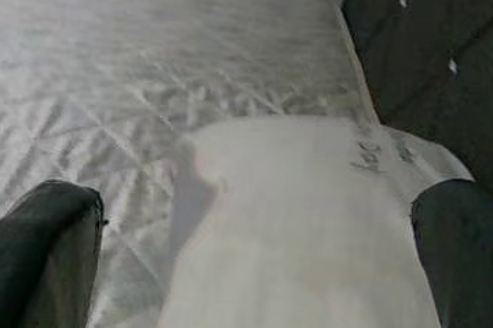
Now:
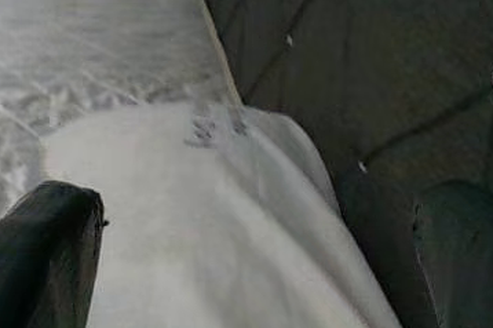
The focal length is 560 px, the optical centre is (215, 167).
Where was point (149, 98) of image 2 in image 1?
[285, 107]
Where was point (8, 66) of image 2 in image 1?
[150, 58]
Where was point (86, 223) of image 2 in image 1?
on the gripper
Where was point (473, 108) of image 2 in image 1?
out of view
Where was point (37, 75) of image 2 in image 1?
[177, 69]
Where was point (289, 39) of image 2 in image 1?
[453, 65]
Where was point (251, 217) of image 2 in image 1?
hidden
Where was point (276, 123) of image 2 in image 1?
[435, 153]
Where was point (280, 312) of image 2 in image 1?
out of view
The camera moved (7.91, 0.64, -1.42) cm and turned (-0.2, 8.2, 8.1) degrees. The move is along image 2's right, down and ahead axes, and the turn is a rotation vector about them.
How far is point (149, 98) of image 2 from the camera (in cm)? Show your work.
In image 1: (285, 107)
Lens distortion: small
Corrected for the turn = (285, 107) rotated by (0.2, -8.2, -8.1) degrees = (196, 102)
Disparity in x = 196 - 149 = 47 px
Pixels from centre = 196 - 215 = -19 px
Depth = (focal length * move right - pixels from centre * move ahead) / disparity = (560 * 7.91 - (-19) * (-1.42)) / 47 = (4429.6 - 26.98) / 47 = 4402.62 / 47 = 93.7 cm
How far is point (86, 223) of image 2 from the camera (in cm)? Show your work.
In image 1: it moves with the camera, so can't triangulate
Depth by eye ≈ 9.2 cm
